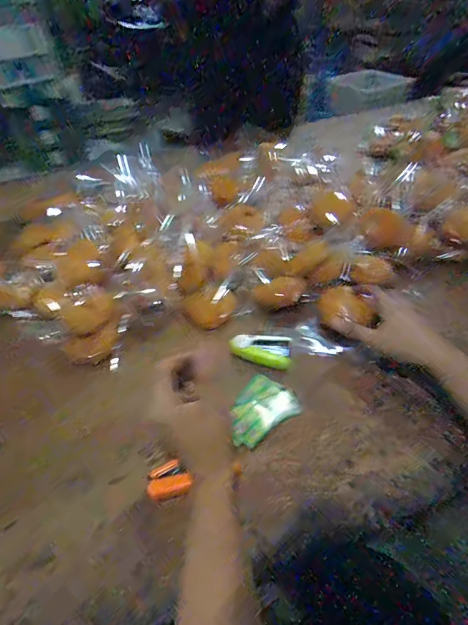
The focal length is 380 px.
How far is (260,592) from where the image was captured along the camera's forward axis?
1.138 feet

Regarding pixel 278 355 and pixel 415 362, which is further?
pixel 278 355

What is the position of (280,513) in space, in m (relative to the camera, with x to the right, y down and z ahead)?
(0.049, 0.212, 0.401)

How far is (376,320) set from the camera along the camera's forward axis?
509 millimetres

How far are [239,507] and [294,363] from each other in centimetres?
21.6

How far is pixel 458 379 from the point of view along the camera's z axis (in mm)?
438

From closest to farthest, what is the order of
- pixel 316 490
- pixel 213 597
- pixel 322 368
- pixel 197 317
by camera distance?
pixel 213 597 < pixel 316 490 < pixel 322 368 < pixel 197 317

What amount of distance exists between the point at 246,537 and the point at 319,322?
1.001 ft

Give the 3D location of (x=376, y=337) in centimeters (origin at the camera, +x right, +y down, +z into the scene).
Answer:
(19.2, 3.3, 51.0)

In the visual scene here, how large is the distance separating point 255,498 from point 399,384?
226 millimetres

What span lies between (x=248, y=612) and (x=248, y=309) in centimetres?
38.6

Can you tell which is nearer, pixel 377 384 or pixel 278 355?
pixel 377 384

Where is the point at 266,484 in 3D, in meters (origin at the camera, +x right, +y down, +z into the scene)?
(0.036, 0.191, 0.421)

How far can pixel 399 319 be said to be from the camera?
0.484m

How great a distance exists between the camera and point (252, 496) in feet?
1.341

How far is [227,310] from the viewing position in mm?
616

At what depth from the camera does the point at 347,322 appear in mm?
538

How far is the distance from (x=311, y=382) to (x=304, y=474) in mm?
141

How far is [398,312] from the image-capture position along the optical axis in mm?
484

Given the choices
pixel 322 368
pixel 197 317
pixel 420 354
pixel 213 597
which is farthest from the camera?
pixel 197 317

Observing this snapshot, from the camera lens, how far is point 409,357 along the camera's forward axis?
47.8 centimetres

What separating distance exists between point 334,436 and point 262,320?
0.212 metres
